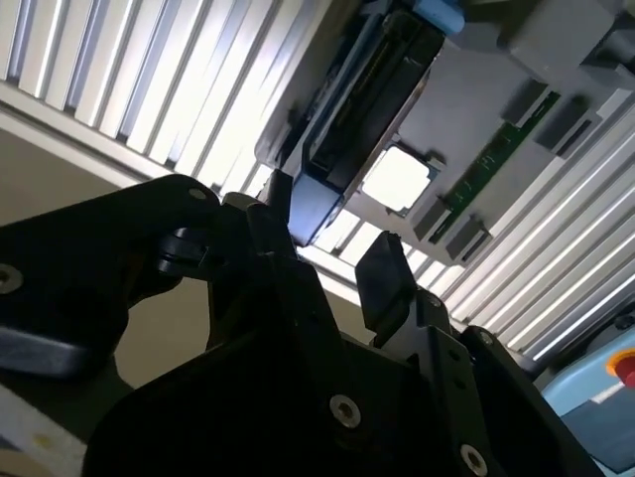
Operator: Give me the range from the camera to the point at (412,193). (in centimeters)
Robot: I'd estimate 30.3 centimeters.
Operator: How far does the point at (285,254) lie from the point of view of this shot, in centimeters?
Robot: The camera is 10.4 centimeters from the point at (285,254).
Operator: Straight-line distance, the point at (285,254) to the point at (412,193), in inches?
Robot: Estimated: 8.6 inches.
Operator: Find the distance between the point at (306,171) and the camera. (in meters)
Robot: I'd estimate 0.153 meters.
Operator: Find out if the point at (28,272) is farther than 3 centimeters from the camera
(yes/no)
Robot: yes
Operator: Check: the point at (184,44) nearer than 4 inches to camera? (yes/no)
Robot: no
